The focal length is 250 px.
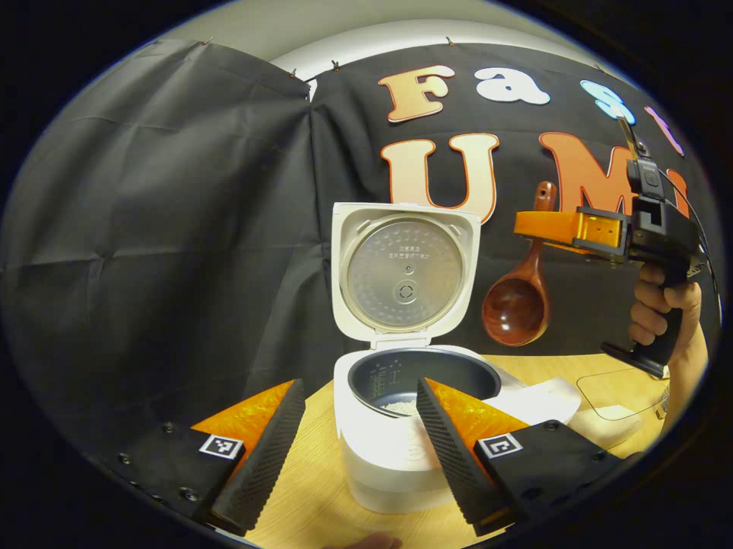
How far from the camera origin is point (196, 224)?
467mm

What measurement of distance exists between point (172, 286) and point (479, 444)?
0.595 meters

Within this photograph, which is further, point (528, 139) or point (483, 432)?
point (528, 139)

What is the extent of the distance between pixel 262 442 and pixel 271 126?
91.2cm

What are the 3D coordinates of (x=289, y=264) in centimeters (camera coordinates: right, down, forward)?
(-22.6, -3.3, 69.6)

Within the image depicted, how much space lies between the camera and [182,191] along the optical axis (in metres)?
0.426

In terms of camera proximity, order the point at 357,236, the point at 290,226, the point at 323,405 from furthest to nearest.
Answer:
the point at 290,226 > the point at 323,405 > the point at 357,236

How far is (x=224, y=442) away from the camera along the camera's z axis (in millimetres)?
57

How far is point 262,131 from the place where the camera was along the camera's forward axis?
0.612m

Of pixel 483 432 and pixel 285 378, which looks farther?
pixel 285 378

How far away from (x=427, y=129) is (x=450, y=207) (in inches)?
11.06

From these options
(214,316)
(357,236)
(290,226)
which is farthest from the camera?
(290,226)

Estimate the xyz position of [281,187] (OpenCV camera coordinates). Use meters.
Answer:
(-0.264, -0.310, 0.689)

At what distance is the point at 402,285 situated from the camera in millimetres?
379

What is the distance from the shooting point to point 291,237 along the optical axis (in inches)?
27.75

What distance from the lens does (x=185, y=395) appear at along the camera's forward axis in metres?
0.409

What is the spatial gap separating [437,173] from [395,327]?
464mm

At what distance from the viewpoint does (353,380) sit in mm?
278

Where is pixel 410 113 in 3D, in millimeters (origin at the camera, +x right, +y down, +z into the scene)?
(140, -564, 591)

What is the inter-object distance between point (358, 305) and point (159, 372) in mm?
503

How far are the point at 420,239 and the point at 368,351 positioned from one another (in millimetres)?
214

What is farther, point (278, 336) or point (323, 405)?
point (278, 336)

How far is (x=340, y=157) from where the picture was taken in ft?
2.571
